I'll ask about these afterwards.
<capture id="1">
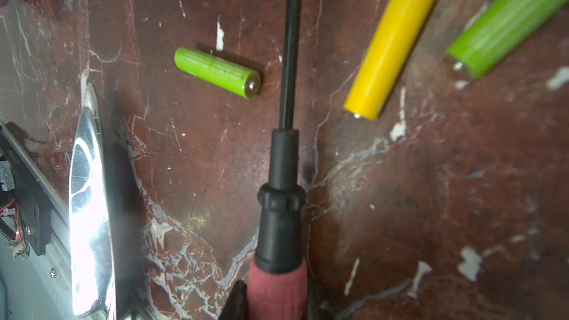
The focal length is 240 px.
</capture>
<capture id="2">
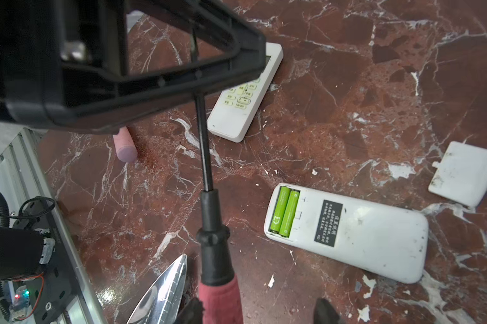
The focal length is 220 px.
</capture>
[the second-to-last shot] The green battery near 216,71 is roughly 11 millimetres across.
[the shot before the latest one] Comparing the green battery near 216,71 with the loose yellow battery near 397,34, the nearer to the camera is the loose yellow battery.
